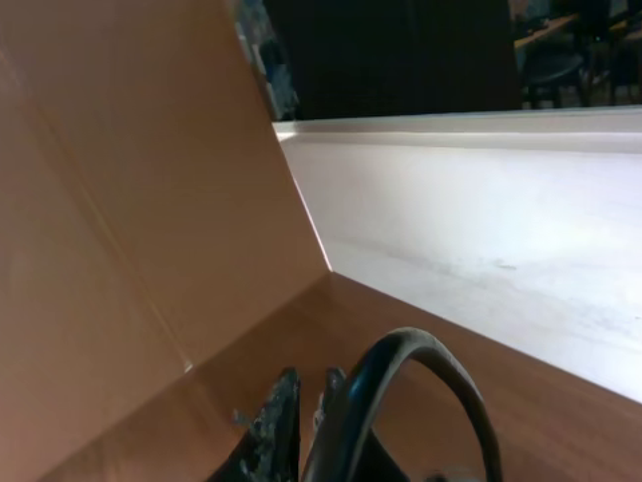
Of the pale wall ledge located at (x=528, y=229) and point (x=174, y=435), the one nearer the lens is the pale wall ledge located at (x=528, y=229).
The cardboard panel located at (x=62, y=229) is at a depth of 29.9 inches.
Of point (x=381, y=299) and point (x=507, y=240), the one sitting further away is point (x=381, y=299).
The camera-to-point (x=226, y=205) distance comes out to 36.8 inches.
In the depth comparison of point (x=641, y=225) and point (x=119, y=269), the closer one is point (x=641, y=225).
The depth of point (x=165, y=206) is 33.8 inches.
